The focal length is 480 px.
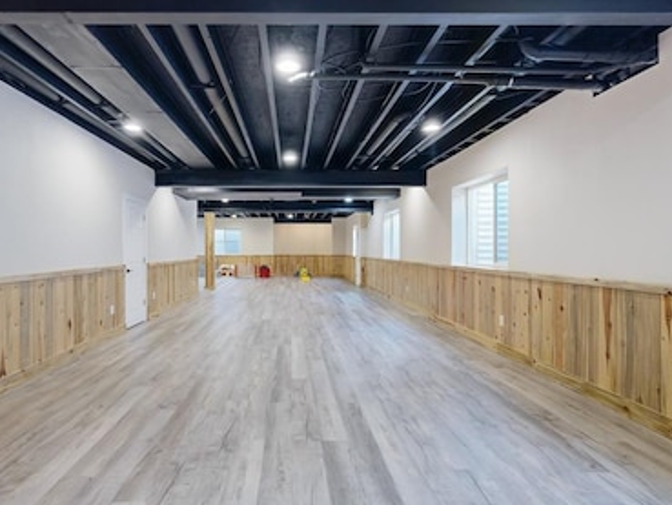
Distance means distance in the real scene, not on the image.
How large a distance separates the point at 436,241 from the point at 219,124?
4062mm

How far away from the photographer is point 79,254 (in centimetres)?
519

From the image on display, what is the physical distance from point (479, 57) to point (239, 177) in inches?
195

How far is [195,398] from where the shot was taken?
142 inches

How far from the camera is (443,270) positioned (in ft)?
24.6

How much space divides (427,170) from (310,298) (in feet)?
13.6

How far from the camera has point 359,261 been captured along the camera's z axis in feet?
49.1

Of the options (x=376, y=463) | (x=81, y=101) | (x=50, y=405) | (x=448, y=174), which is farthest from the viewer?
(x=448, y=174)

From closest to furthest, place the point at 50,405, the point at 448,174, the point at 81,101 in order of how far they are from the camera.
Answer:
1. the point at 50,405
2. the point at 81,101
3. the point at 448,174

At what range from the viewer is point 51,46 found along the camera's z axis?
3006 millimetres

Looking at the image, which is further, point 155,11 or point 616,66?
point 616,66

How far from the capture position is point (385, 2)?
2367 millimetres

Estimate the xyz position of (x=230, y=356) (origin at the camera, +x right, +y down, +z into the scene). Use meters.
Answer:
(-1.15, 1.11, 5.03)

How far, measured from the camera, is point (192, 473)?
2.42 metres

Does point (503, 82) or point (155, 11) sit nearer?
point (155, 11)

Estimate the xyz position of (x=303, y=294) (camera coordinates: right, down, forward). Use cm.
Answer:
(-85, 102, 1160)

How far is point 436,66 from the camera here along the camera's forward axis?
3.38m

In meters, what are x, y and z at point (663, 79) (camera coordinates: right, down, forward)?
(2.09, -1.12, 3.29)

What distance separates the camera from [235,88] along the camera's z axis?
4.26 metres

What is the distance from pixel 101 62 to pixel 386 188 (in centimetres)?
662

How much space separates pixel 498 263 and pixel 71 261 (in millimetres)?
5041

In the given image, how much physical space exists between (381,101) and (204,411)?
3311 mm

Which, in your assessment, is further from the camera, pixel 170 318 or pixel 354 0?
pixel 170 318
